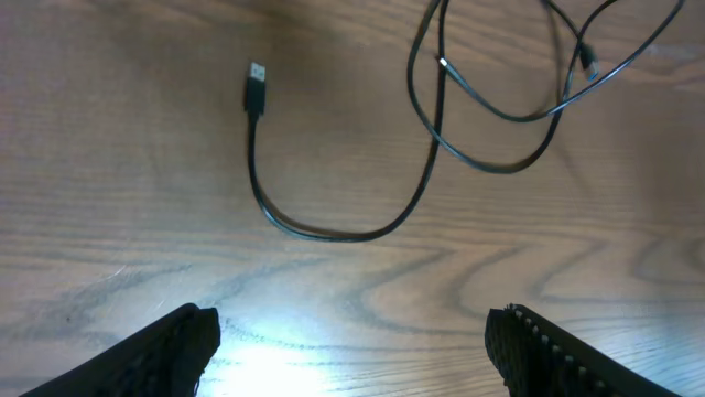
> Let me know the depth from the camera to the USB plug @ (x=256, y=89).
Its depth is about 28.0 centimeters.
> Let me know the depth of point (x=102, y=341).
Its depth is about 24.4 centimeters.
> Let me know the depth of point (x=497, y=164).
Its depth is about 35.0 centimeters.
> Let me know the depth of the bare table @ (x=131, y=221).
Its depth is about 25.2 centimeters.
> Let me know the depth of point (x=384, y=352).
Its depth is about 30.8 centimeters.
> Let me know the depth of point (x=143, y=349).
Its depth is about 7.1 centimeters.
